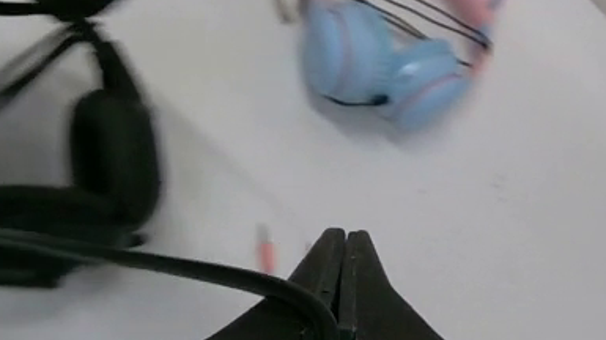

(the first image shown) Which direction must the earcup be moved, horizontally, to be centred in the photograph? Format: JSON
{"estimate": "right"}
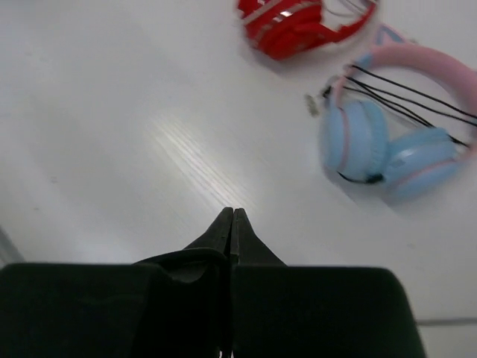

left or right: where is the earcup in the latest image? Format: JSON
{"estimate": "right"}
